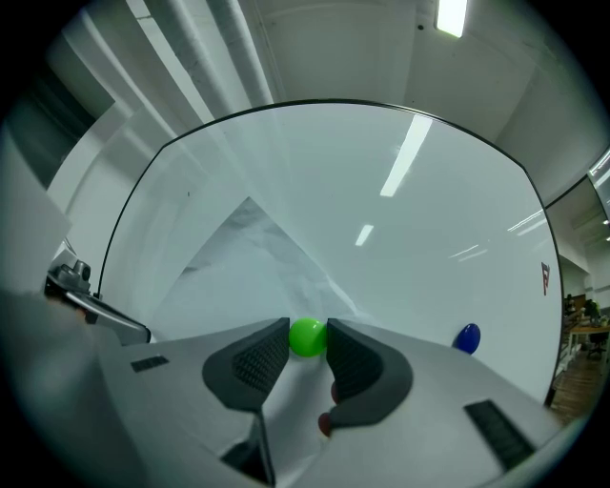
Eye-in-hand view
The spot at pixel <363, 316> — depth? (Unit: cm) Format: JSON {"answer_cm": 9.9}
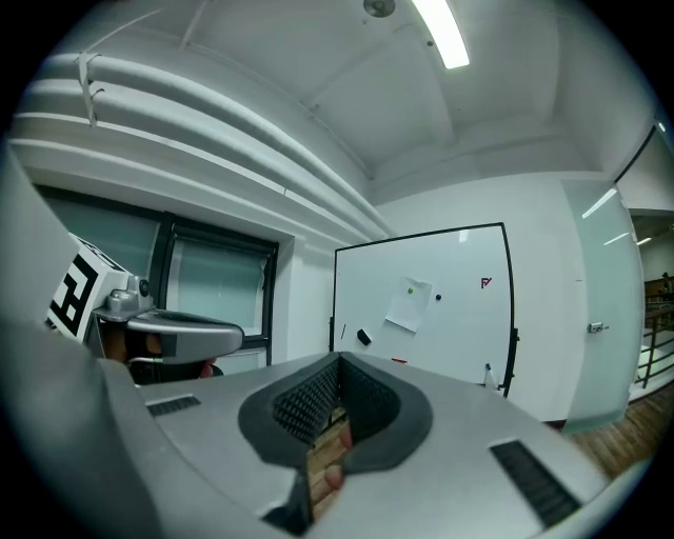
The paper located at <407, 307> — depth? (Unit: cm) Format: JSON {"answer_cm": 93.4}
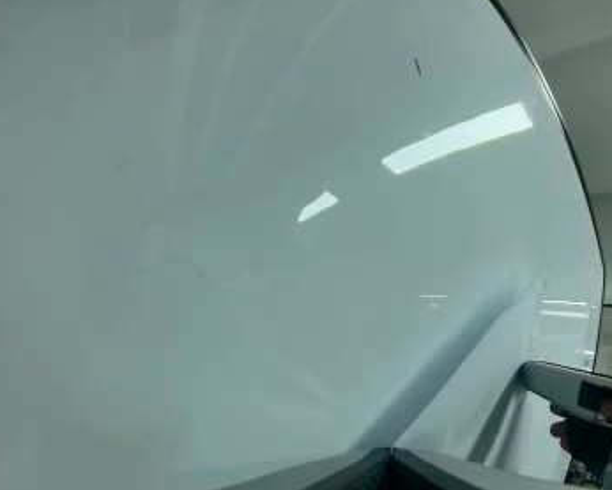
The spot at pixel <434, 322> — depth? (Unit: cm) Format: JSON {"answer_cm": 11.9}
